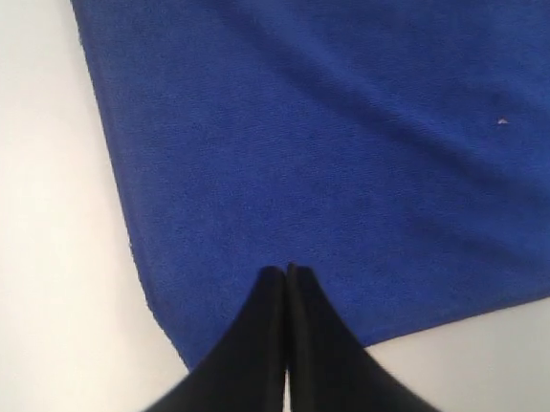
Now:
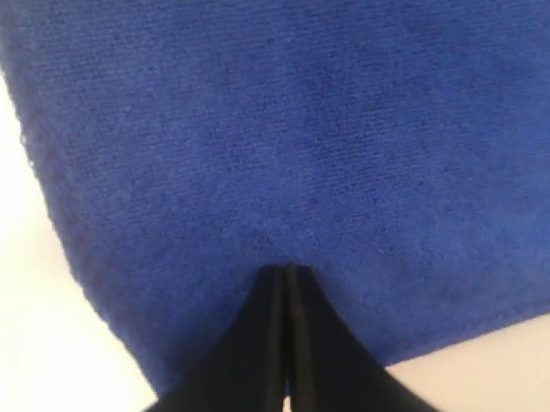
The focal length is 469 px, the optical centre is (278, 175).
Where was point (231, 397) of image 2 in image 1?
on the gripper
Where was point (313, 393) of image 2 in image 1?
on the gripper
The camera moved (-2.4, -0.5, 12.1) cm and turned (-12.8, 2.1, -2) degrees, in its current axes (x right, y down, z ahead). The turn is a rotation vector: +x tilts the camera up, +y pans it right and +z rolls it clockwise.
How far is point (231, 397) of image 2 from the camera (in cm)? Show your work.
Match in image 1: it moves with the camera, so can't triangulate
Estimated depth ≈ 6.5 cm
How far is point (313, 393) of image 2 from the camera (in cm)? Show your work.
Match in image 1: it moves with the camera, so can't triangulate
Estimated depth ≈ 6.7 cm
